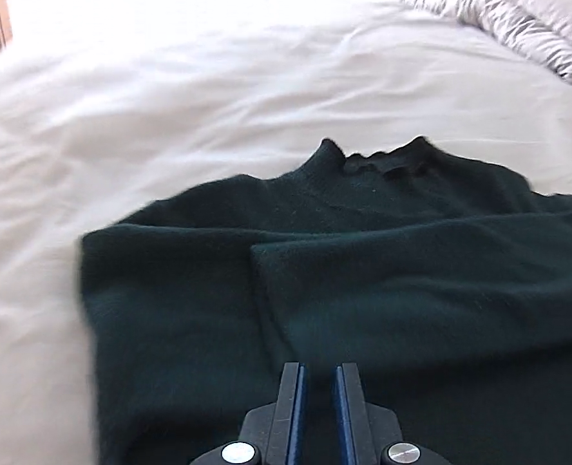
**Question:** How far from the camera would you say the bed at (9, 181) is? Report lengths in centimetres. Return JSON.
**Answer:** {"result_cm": 33.7}

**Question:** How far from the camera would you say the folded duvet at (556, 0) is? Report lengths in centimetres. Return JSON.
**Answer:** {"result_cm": 74.6}

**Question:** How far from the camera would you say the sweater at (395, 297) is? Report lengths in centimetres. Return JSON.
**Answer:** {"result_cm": 24.2}

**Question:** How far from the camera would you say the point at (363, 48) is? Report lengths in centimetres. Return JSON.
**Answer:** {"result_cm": 67.4}

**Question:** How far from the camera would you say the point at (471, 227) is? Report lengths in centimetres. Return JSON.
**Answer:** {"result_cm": 29.7}

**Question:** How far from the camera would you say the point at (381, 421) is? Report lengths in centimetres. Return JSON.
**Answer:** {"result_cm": 8.5}

